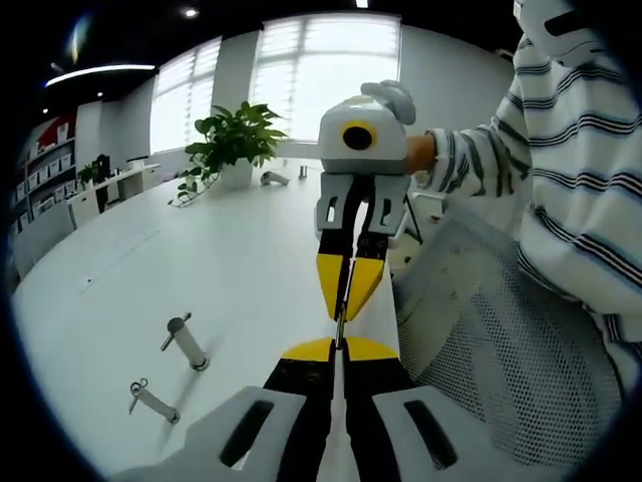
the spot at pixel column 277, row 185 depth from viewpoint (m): 0.851
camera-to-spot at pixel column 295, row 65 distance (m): 1.818
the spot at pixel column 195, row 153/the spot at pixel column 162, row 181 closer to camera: spot at pixel column 195, row 153
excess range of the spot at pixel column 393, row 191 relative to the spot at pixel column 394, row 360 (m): 0.095
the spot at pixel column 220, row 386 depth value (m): 0.156
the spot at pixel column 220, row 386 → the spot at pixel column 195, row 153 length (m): 0.754
